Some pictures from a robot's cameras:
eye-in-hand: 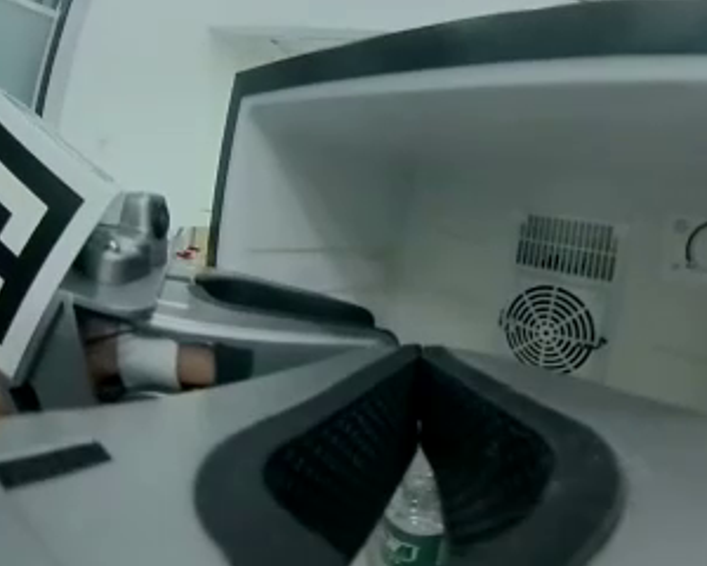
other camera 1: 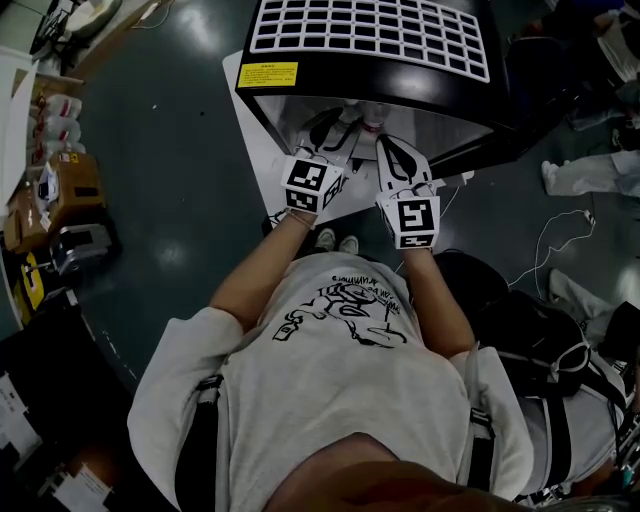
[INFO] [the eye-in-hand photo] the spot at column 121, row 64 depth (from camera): 2.06 m.
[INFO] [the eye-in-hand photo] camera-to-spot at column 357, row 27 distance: 2.27 m.
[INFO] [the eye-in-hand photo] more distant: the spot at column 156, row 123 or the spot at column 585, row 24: The spot at column 156, row 123.
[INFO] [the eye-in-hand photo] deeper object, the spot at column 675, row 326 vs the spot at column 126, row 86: The spot at column 126, row 86.
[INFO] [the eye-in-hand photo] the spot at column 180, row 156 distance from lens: 2.99 m.
